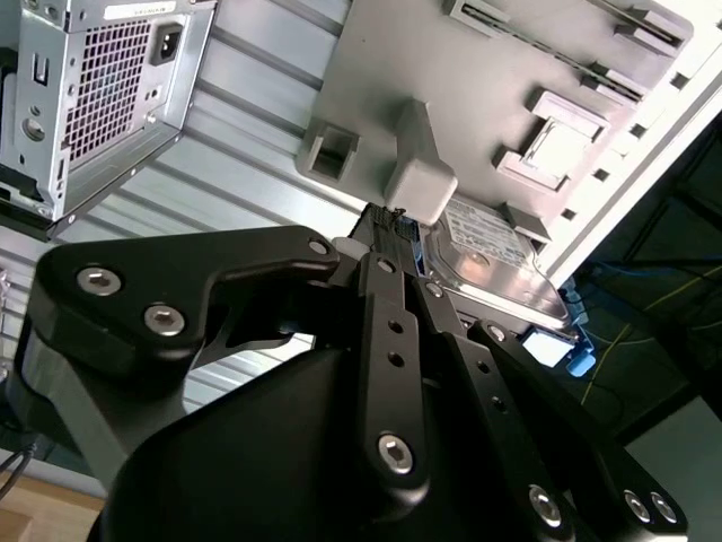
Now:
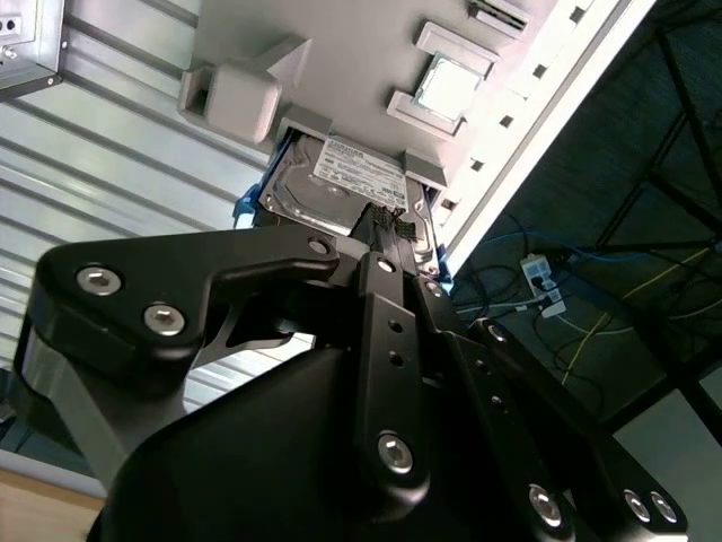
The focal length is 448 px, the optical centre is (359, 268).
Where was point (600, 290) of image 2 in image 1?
[624, 302]
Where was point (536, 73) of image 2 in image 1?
[635, 133]
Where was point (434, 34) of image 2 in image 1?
[550, 101]
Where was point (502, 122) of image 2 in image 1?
[597, 175]
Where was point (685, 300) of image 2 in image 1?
[707, 312]
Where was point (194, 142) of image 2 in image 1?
[302, 192]
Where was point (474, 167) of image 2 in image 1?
[565, 215]
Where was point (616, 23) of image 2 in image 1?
[718, 90]
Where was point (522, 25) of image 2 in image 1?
[638, 97]
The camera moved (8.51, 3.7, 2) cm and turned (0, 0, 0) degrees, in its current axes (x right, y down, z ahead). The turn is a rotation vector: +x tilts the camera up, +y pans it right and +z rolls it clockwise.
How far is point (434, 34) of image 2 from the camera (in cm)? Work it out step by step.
Same point in image 1: (550, 101)
Lens distortion: small
Corrected for the turn = (550, 101) rotated by (0, 0, 0) degrees = (550, 101)
Parallax in x = 550 − 434 = 116 px
Pixels from centre = 550 − 359 = 191 px
Depth = (focal length × move right − pixels from centre × move ahead) / parallax = (448 × 8.51 − 191 × 2) / 116 = (3812.48 − 382) / 116 = 3430.48 / 116 = 29.6 cm
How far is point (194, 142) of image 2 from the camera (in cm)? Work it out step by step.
Same point in image 1: (302, 192)
Lens distortion: small
Corrected for the turn = (302, 192) rotated by (0, 0, 0) degrees = (302, 192)
Parallax in x = 302 − 194 = 108 px
Pixels from centre = 302 − 359 = -57 px
Depth = (focal length × move right − pixels from centre × move ahead) / parallax = (448 × 8.51 − (-57) × 2) / 108 = (3812.48 − (-114)) / 108 = 3926.48 / 108 = 36.4 cm
